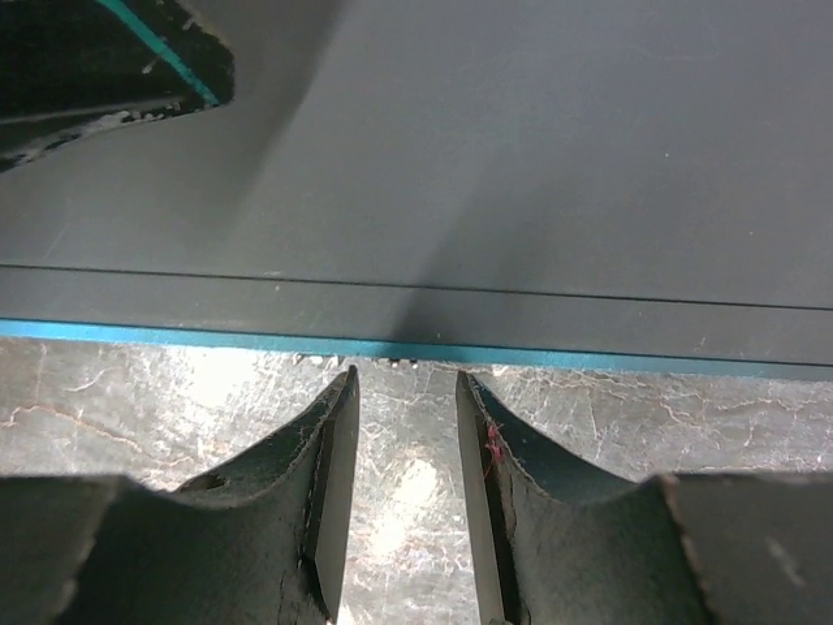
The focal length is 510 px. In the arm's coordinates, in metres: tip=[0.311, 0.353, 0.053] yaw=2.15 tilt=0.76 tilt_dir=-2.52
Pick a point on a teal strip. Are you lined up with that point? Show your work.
Teal strip: at (198, 87)
Going straight down, the gripper lands at: (412, 358)
Offset right in the image ≈ -0.041 m
Offset up in the image ≈ 0.071 m
Image right, in the arm's axes = (cos(yaw), sin(yaw)) = (cos(2.15), sin(2.15)) = (-0.547, 0.837)
Image up, in the arm's axes = (-sin(yaw), cos(yaw)) = (-0.837, -0.547)
Move = offset right × image right + offset up × image up = -0.041 × (-0.547, 0.837) + 0.071 × (-0.837, -0.547) = (-0.037, -0.073) m
Target = tip + move = (0.311, 0.353) + (-0.037, -0.073) = (0.274, 0.280) m
Length of the move = √((-0.037)² + (-0.073)²) = 0.082 m
Lined up (within 0.02 m)? 0.082 ≥ 0.02, so no
